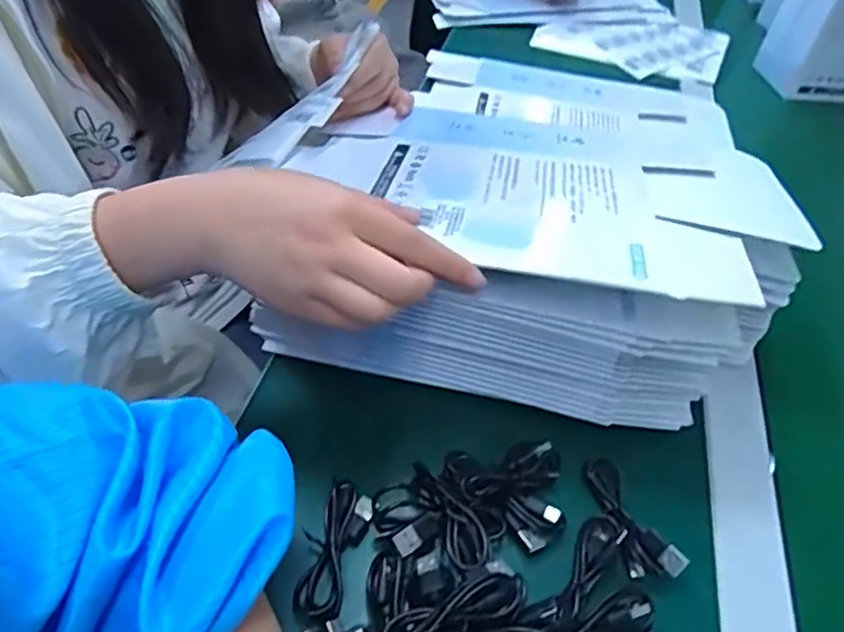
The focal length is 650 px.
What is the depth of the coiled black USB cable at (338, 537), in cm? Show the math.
Endpoints: (351, 482), (301, 625)
Actual size ~ 8.2 cm
Apparent size = sqrt((351 - 301)**2 + (625 - 482)**2) = 151 px
Distance from the camera = focal length * actual size / apparent size = 650 * 8.2 / 151 = 35.3 cm
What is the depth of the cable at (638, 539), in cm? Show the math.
Endpoints: (583, 464), (674, 578)
Actual size ~ 8.5 cm
Apparent size = sqrt((674 - 583)**2 + (578 - 464)**2) = 146 px
Distance from the camera = focal length * actual size / apparent size = 650 * 8.5 / 146 = 37.8 cm
